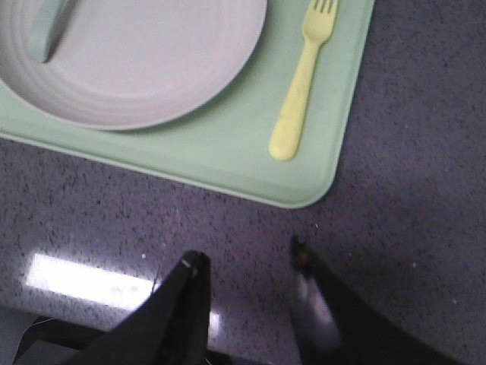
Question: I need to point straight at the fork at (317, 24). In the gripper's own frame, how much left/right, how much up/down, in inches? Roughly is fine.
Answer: right by 2 inches / up by 3 inches

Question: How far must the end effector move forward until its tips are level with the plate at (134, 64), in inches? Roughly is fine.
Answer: 9 inches

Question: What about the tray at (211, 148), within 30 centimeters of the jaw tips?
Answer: yes

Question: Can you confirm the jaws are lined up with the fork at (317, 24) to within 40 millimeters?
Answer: no

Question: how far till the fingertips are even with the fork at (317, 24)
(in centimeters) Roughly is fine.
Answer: 25 centimeters

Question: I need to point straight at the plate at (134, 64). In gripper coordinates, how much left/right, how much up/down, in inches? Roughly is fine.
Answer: left by 4 inches / up by 2 inches

